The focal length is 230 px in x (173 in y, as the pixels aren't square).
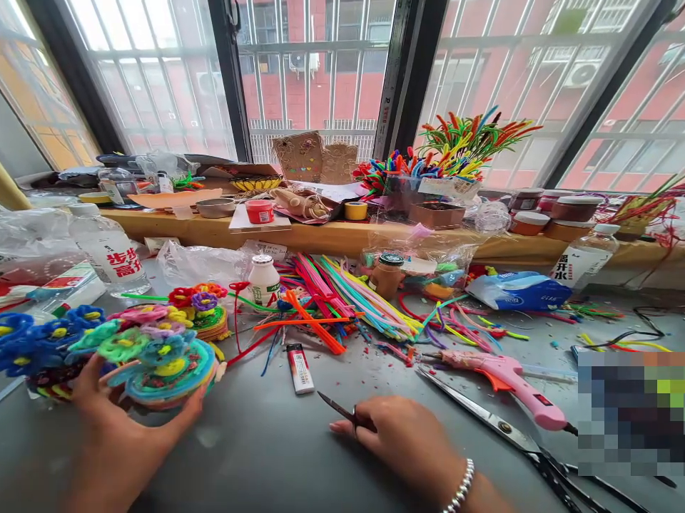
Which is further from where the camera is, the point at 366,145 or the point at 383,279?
the point at 366,145

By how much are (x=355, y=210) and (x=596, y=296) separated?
0.641 metres

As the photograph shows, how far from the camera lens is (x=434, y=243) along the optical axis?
515 mm

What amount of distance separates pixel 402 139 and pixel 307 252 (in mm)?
784

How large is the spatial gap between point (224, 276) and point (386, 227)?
0.353 meters

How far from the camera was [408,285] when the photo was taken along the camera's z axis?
0.526m

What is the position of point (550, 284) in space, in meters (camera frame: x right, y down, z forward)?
(0.392, 0.071, 0.459)

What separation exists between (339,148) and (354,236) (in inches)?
29.95

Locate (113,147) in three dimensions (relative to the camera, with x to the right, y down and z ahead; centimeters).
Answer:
(-114.9, -72.6, 103.8)

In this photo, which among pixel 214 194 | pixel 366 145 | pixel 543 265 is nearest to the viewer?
pixel 543 265

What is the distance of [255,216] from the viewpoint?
488 mm

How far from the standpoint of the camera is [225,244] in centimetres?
61.4

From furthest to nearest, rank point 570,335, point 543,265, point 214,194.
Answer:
point 214,194
point 543,265
point 570,335

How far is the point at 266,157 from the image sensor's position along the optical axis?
1052mm

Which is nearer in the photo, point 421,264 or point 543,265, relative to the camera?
point 421,264

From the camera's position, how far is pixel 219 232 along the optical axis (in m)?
0.589

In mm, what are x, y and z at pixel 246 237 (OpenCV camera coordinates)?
(-258, -69, 588)

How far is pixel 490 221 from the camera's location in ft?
1.742

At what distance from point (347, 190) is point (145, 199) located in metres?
0.647

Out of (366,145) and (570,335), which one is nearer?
(570,335)

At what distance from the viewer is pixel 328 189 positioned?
0.869 m

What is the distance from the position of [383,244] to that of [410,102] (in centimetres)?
83.4

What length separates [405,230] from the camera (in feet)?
1.674
